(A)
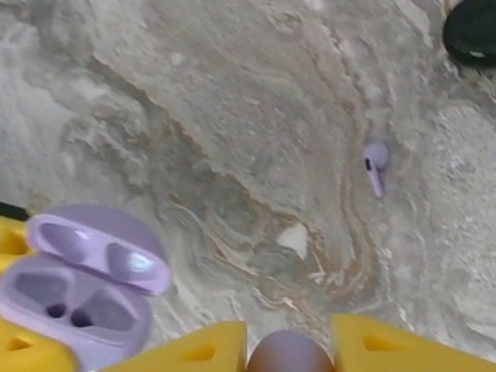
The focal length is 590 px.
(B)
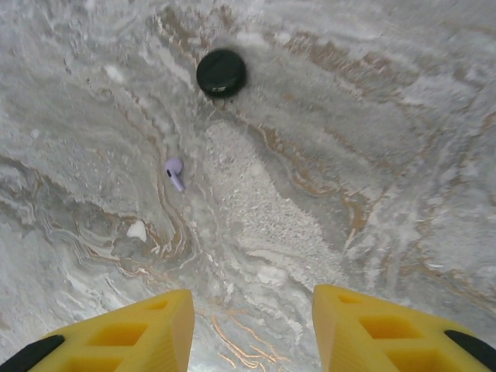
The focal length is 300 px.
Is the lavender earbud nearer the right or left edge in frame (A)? Right
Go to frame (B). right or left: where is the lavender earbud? Left
